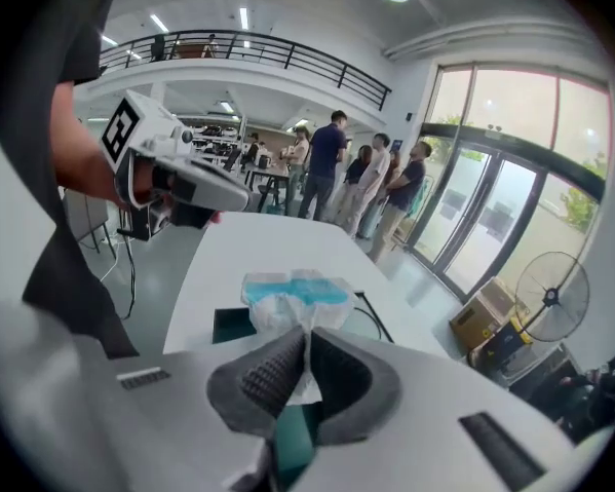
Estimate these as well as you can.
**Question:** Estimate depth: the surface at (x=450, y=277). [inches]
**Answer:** About 86.1 in.

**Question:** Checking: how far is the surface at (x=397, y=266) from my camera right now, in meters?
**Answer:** About 2.376 m.

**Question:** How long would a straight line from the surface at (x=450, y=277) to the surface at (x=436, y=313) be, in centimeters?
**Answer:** About 108.9 cm.

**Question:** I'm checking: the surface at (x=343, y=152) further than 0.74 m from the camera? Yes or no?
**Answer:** Yes.

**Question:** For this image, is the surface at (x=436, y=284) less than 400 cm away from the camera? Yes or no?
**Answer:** Yes.

